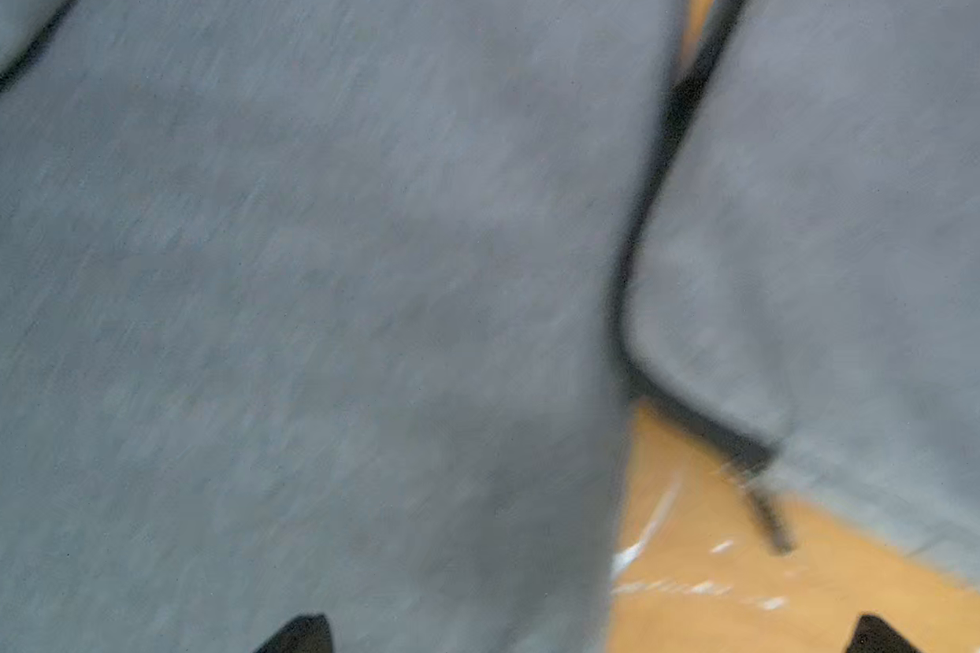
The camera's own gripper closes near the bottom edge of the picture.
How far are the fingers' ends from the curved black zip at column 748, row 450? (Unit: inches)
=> 3.3 inches.
